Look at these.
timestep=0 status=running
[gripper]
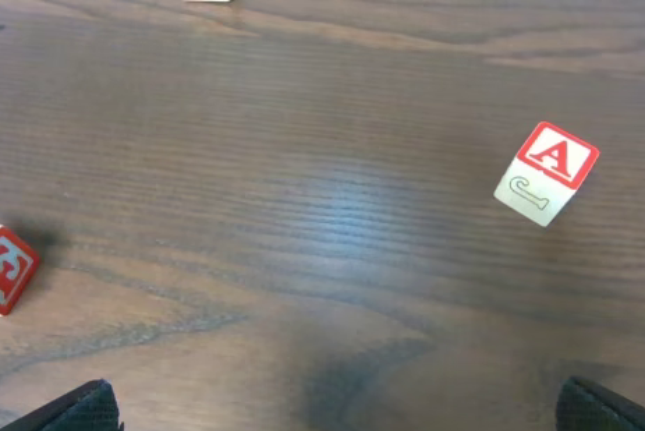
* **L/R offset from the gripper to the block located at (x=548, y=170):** Right: 9.4 cm
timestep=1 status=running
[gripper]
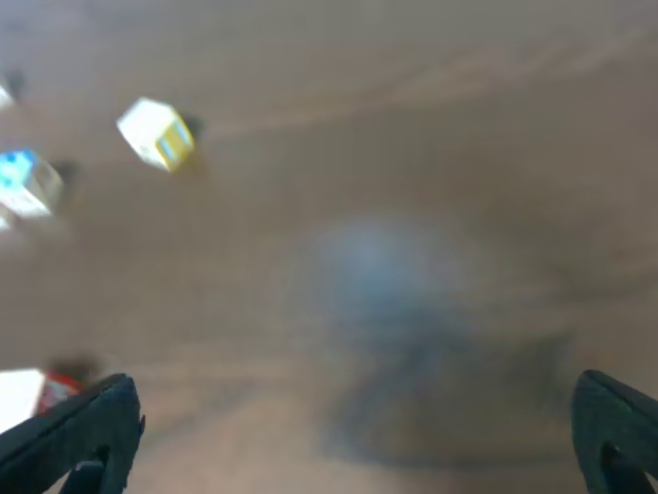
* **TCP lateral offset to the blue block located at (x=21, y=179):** Left: 21.7 cm
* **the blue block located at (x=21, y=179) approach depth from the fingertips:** 20.9 cm
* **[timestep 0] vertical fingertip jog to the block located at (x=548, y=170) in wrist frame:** Up: 2.1 cm
